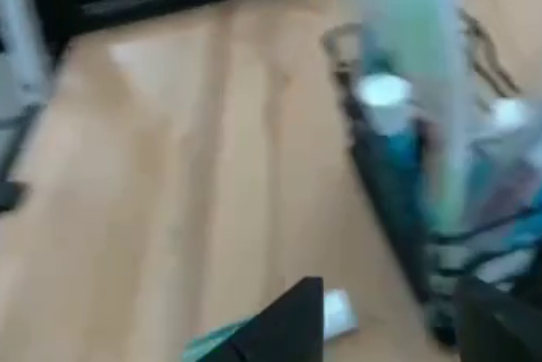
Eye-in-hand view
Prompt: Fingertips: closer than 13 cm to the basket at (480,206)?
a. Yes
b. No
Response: a

